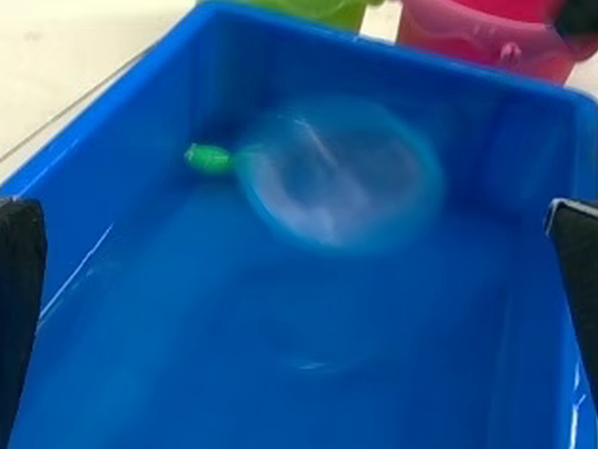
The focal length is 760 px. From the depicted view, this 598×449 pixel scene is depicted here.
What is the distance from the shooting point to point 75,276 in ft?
0.984

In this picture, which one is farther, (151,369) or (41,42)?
(41,42)

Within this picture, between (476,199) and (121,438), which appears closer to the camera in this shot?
(121,438)

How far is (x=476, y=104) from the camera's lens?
13.61 inches

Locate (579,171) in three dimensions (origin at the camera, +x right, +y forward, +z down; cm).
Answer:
(10.8, 29.9, -2.0)

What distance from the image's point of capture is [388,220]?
0.353 meters

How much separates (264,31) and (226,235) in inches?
3.95

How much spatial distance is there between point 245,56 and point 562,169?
0.154 m

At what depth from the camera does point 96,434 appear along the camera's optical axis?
24.3cm

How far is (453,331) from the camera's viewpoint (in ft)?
1.009

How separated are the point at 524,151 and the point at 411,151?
51mm

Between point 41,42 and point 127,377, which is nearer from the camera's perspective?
point 127,377

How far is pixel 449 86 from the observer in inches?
13.61

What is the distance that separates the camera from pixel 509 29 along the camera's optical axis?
35.9 cm

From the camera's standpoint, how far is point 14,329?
3.17 inches

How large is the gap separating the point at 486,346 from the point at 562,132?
10.2cm

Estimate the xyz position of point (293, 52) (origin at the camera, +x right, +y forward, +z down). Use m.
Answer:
(-0.004, 0.361, -0.081)
